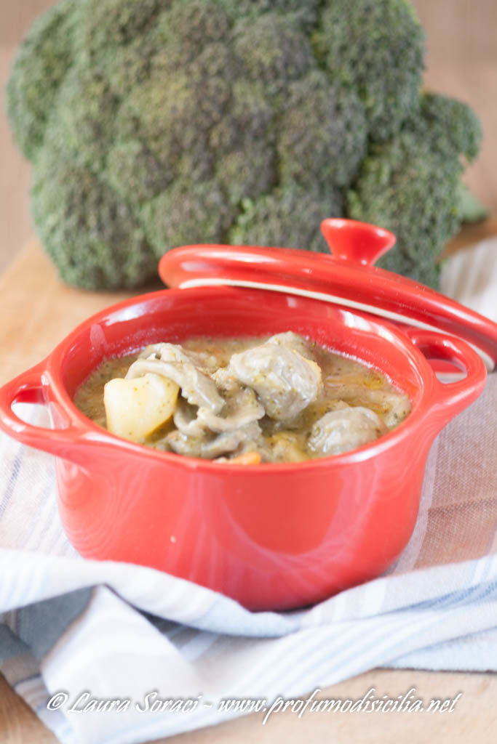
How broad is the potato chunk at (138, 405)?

Best guess: 0.020 m.

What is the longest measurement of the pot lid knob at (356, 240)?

I make the pot lid knob at (356, 240) about 0.021 m.

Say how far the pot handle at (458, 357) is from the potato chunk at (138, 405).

About 0.094 m, straight-line.

